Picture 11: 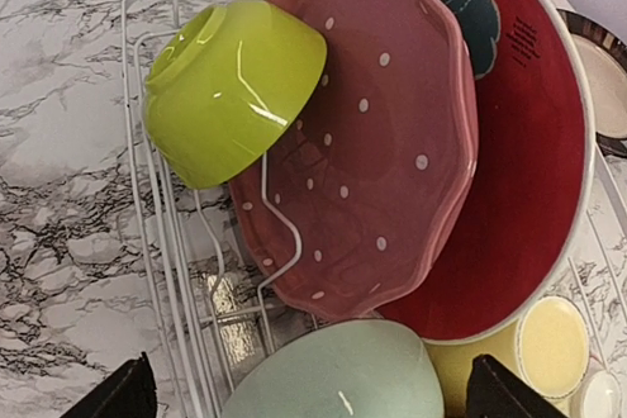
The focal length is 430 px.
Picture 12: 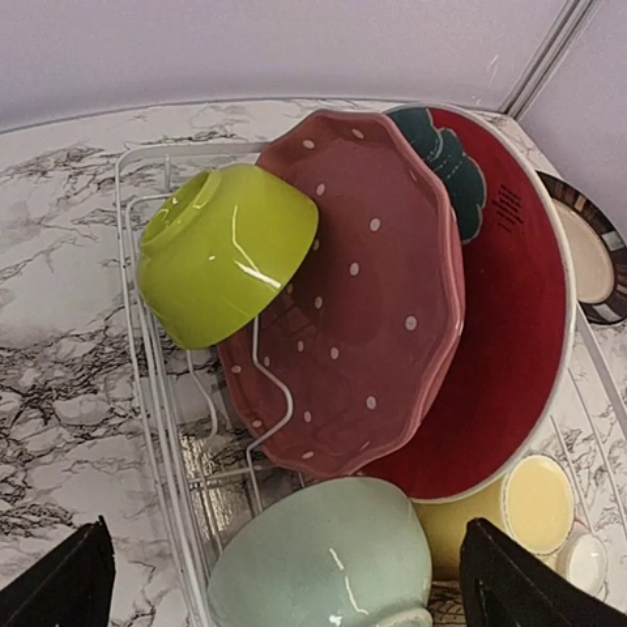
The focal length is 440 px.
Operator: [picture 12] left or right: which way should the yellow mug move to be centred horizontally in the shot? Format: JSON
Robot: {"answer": "left"}
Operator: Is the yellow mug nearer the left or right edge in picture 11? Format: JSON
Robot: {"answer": "right"}
